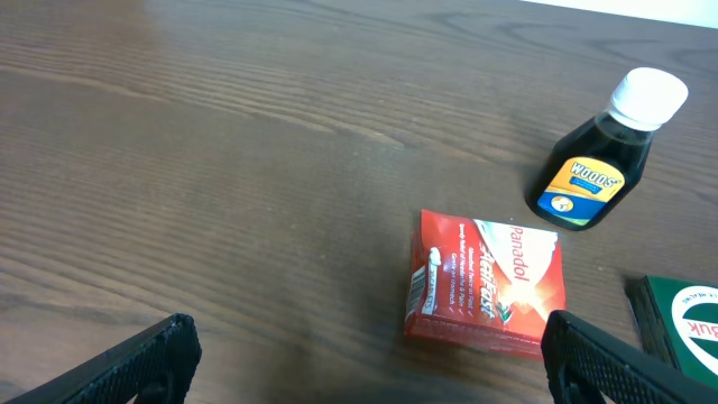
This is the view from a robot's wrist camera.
**Question:** If the gripper and the bottle at pixel 591,172 were listed in the camera's left-to-right order, would the bottle at pixel 591,172 come last?
(a) yes (b) no
**Answer:** (a) yes

**Question:** For a person standing where the camera is and facing the same way, which hand, right or left, is nearer to the bottle at pixel 591,172?
(a) right (b) left
**Answer:** (a) right

**Question:** If a marble started at the red box at pixel 487,292 and rolled straight toward the left edge of the photo, would it cross the photo's centre line?
(a) yes (b) no
**Answer:** (a) yes

